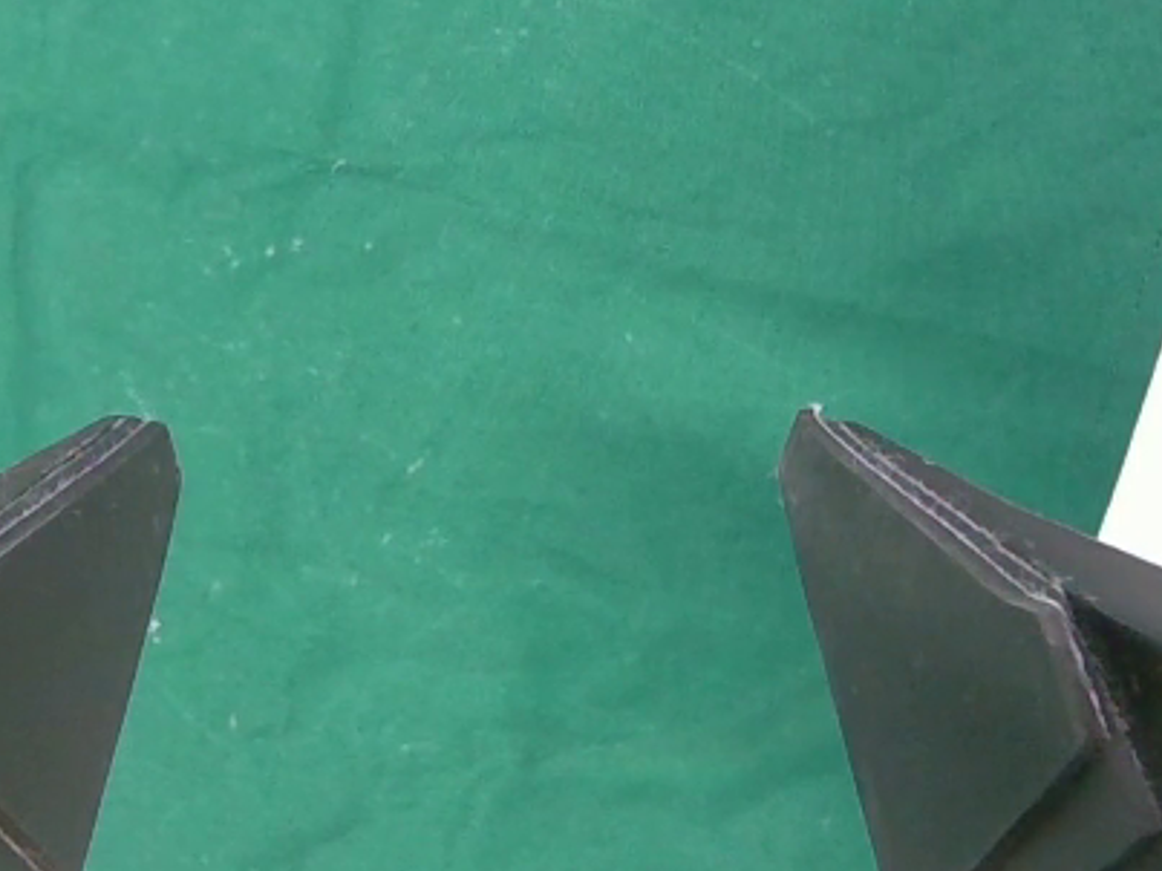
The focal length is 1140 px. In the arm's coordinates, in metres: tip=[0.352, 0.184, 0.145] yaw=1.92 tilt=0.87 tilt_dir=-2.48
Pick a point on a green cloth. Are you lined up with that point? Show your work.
Green cloth: at (462, 56)
Where the gripper would land, going straight down: (657, 335)
Gap right in the image ≈ -0.052 m
Gap up in the image ≈ 0.071 m
Image right, in the arm's axes = (cos(yaw), sin(yaw)) = (cos(1.92), sin(1.92)) = (-0.342, 0.940)
Image up, in the arm's axes = (-sin(yaw), cos(yaw)) = (-0.940, -0.342)
Move = gap right · image right + gap up · image up = -0.052 · (-0.342, 0.940) + 0.071 · (-0.940, -0.342) = (-0.049, -0.073) m
Target = tip + move = (0.352, 0.184) + (-0.049, -0.073) = (0.303, 0.111) m
Distance to move = √((-0.049)² + (-0.073)²) = 0.088 m
Lined up (within 0.02 m)? 0.088 ≥ 0.02, so no
